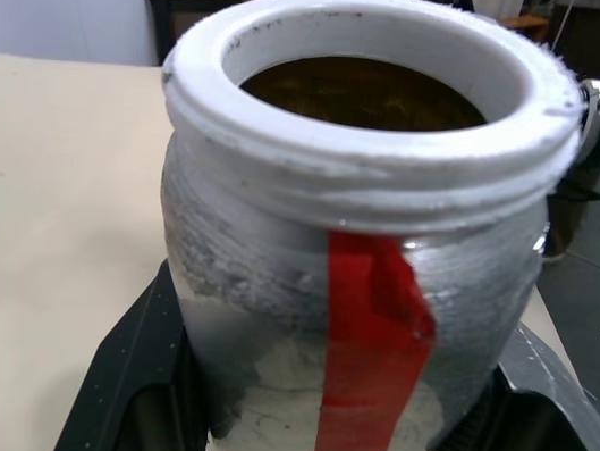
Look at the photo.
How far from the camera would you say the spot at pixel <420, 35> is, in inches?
2.4 inches.
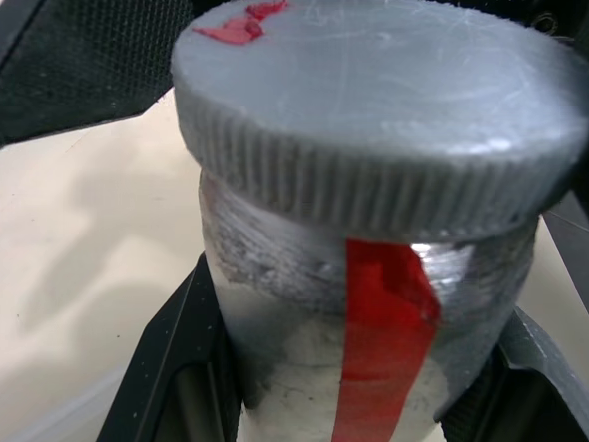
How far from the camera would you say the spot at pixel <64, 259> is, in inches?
9.4 inches.
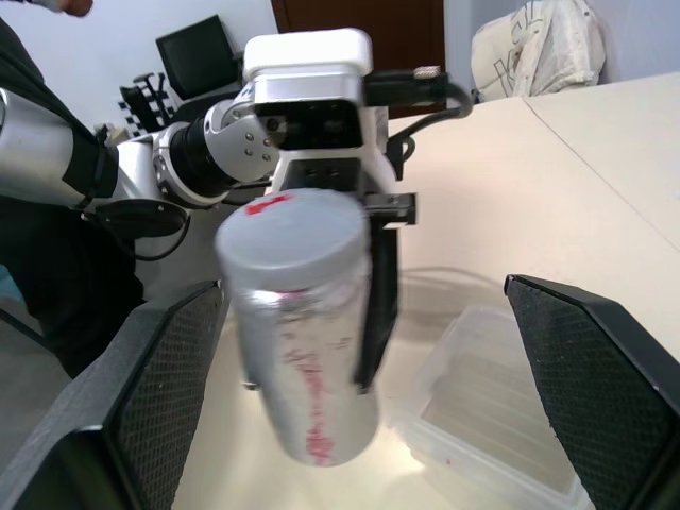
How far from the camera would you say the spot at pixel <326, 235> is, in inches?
4.6 inches.
